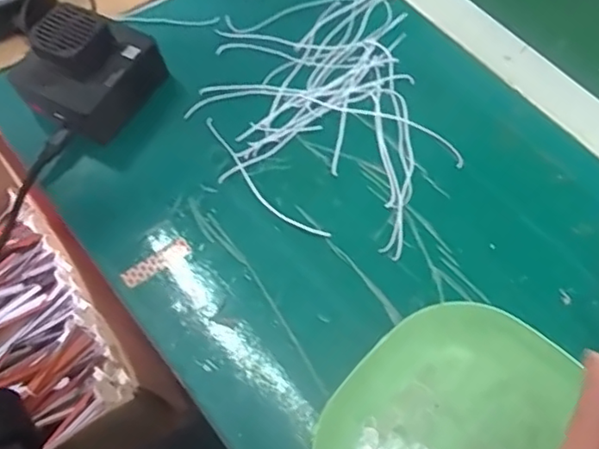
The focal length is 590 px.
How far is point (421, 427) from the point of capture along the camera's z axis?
30.4cm

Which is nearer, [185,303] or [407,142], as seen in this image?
[185,303]

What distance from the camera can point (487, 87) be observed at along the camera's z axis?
0.425 m

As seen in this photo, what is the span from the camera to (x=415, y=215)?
0.373 meters

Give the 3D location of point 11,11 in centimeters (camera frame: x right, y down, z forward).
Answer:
(-20.6, -15.1, 47.2)

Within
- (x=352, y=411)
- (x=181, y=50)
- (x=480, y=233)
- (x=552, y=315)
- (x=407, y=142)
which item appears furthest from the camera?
(x=181, y=50)

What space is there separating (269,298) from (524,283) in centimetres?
15.5

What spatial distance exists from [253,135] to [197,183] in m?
0.051

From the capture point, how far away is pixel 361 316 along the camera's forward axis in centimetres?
34.6

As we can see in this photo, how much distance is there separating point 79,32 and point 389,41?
21.3 centimetres

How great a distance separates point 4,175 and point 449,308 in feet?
3.350

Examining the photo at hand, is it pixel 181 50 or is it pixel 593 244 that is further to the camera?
pixel 181 50

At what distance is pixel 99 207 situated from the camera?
0.410 metres

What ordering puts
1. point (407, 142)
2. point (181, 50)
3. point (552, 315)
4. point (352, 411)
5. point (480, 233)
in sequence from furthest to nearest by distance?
point (181, 50), point (407, 142), point (480, 233), point (552, 315), point (352, 411)

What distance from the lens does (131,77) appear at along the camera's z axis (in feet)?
1.407

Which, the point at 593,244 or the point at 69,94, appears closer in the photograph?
the point at 593,244

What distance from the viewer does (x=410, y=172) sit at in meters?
0.389

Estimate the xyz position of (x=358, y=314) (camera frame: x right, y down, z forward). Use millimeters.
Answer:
(36, 55, 347)

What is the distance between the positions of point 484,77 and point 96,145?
0.917 ft

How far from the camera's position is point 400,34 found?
453 millimetres

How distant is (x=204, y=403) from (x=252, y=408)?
27mm

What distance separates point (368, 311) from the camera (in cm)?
34.8

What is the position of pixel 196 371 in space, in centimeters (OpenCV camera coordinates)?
(-5.8, 8.5, 33.3)
